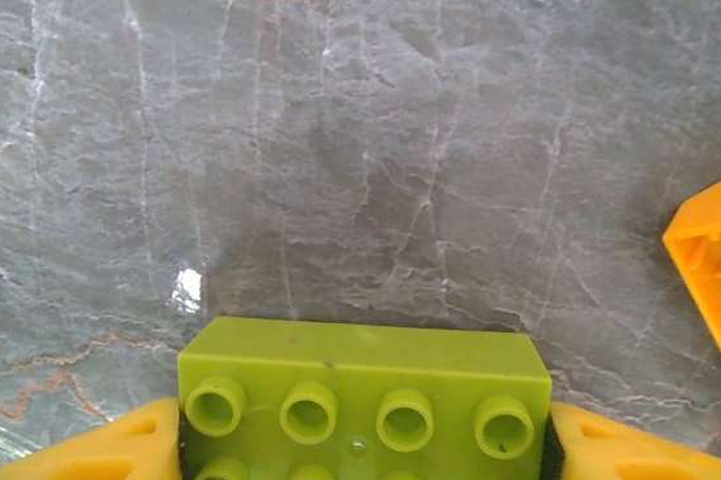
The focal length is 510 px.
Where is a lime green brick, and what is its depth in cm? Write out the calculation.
Location: (394, 427)
Edges: (188, 418), (541, 438)
Span in pixels = √((541 − 188)² + (438 − 418)²) = 354 px
Actual span ≈ 5.8 cm
Distance = focal length × actual span / span in pixels = 510 × 5.8 / 354 = 8.4 cm
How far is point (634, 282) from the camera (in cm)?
10.2
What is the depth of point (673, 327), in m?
0.104
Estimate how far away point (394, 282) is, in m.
0.103
